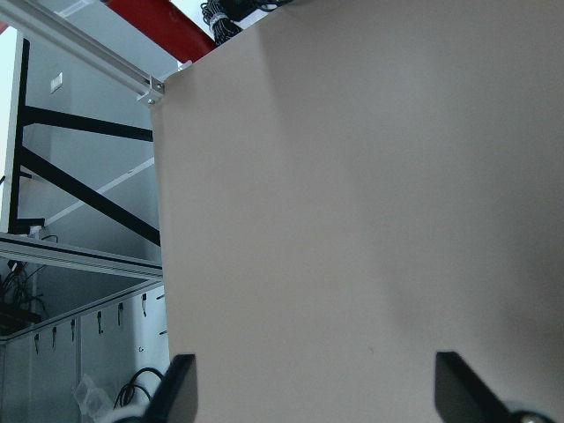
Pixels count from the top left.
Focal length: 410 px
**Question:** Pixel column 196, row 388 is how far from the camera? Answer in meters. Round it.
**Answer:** 0.11 m

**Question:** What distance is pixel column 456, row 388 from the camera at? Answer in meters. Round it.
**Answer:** 0.10 m

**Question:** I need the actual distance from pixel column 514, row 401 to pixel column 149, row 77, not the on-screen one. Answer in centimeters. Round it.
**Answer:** 53 cm

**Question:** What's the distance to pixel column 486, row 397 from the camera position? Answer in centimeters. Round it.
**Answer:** 9 cm

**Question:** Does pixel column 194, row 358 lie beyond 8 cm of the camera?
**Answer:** Yes

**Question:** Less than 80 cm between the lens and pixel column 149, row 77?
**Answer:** Yes

